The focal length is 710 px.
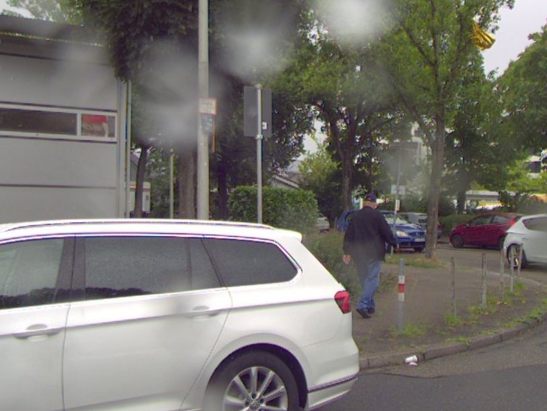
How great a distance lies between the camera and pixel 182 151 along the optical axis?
11173mm

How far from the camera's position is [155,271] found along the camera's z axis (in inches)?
169

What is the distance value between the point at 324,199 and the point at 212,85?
37134 millimetres

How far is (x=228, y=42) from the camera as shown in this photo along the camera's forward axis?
391 inches

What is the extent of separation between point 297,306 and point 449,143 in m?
33.6

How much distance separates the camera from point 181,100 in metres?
10.6

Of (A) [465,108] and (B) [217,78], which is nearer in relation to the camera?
(B) [217,78]

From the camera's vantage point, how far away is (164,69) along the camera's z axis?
400 inches

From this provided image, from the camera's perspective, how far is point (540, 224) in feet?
61.1

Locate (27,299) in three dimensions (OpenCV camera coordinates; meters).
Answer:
(-1.34, 0.49, 3.79)

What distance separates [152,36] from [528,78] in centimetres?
1722

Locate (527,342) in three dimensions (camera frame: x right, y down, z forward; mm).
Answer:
(2956, 1537, 8412)

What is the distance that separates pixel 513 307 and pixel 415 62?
954cm

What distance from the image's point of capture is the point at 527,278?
14.7 meters

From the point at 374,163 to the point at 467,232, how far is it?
1773 centimetres

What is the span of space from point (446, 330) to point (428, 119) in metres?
11.8

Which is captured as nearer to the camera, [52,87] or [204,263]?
[204,263]

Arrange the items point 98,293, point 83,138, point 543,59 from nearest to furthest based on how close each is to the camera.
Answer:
point 98,293 < point 83,138 < point 543,59

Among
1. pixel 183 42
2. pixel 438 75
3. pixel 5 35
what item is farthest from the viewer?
pixel 438 75

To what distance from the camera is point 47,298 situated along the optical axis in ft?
12.6

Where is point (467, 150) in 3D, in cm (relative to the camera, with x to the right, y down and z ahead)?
(1003, -272, 3720)

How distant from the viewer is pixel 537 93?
933 inches

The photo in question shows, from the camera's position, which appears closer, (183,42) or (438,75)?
(183,42)
